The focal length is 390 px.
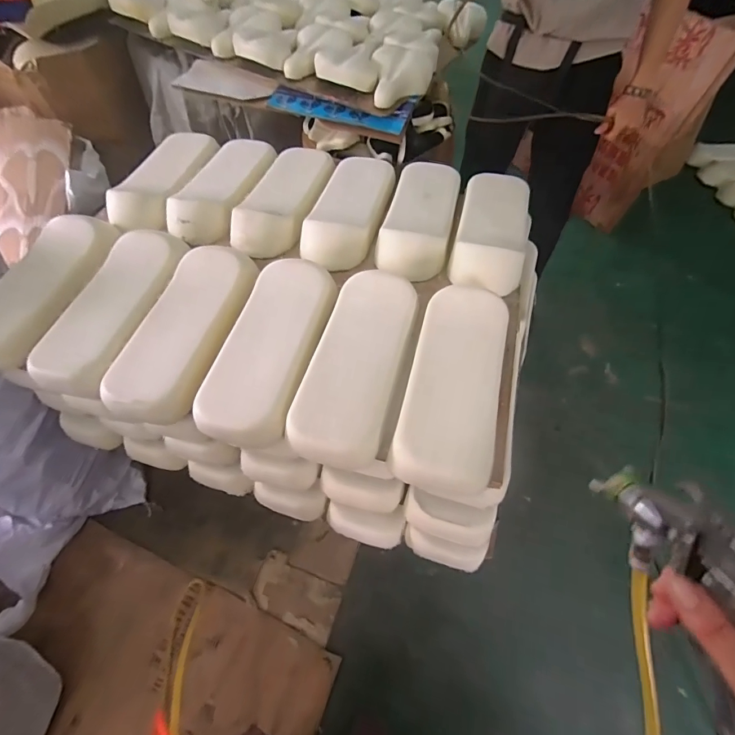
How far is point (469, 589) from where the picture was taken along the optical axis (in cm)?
111.7

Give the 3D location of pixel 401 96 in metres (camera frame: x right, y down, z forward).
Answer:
(0.096, -0.773, 1.123)

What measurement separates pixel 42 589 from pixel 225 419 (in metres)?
0.987

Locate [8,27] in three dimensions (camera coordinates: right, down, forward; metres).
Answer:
(-1.124, -1.063, 1.233)

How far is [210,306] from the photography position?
30.55 inches

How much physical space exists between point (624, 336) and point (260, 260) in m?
1.455

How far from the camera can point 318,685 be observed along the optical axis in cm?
101.6

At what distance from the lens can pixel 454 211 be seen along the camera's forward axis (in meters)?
0.956

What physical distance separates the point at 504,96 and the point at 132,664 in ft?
5.998

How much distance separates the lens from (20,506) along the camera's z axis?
41.81 inches

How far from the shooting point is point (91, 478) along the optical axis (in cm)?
116.7

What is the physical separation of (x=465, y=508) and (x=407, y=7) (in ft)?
5.345

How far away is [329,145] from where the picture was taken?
124.2 cm

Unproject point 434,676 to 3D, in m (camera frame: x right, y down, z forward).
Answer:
(0.182, 0.840, 1.073)

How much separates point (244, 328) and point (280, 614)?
2.793 ft

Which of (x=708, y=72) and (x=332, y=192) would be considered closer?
(x=332, y=192)

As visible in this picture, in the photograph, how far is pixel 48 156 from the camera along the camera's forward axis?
134.1 cm

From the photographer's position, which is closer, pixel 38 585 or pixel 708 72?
pixel 38 585

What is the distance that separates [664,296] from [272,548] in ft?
5.401

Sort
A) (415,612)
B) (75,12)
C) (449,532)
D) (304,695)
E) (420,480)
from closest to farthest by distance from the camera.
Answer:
(420,480) → (449,532) → (304,695) → (415,612) → (75,12)

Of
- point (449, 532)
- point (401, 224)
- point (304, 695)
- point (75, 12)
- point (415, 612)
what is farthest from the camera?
point (75, 12)

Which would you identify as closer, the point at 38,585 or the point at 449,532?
the point at 449,532

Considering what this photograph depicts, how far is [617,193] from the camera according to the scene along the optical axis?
1786 mm
